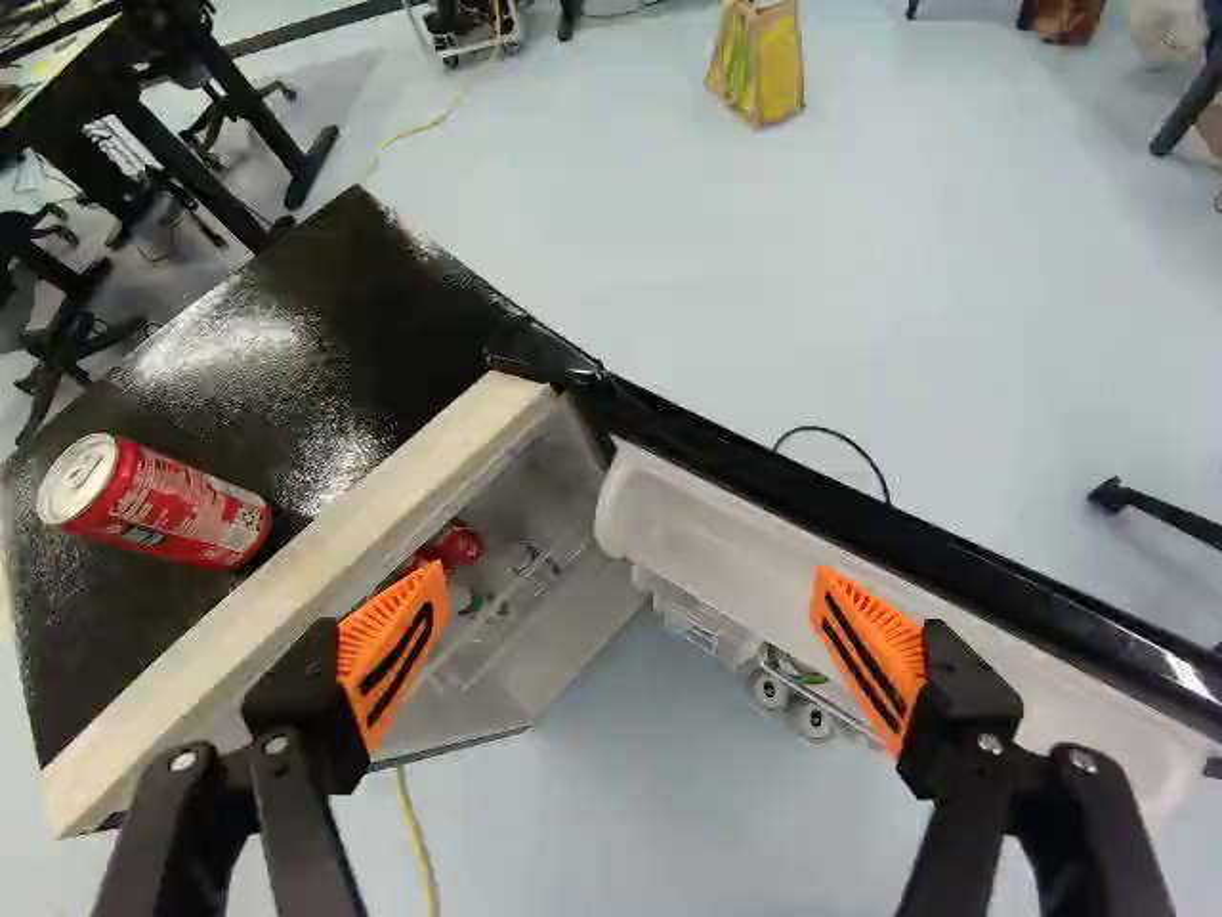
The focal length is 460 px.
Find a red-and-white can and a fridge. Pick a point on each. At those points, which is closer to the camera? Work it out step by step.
Red-and-white can: pixel (180, 509), depth ≈ 27.3 cm
Fridge: pixel (478, 432), depth ≈ 33.5 cm
Comparison: 27.3 < 33.5
Answer: red-and-white can
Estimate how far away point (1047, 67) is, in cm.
161.9
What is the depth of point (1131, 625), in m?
0.235
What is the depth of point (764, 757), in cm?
89.4
